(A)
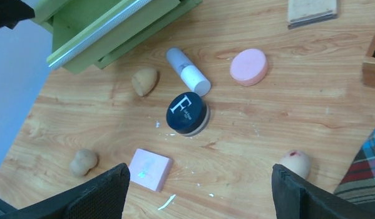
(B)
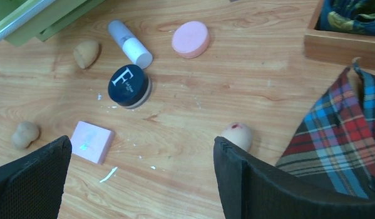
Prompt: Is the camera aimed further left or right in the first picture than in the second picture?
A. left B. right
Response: A

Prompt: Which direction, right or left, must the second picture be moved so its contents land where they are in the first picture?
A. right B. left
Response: A

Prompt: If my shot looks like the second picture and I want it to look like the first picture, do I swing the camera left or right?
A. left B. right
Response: A

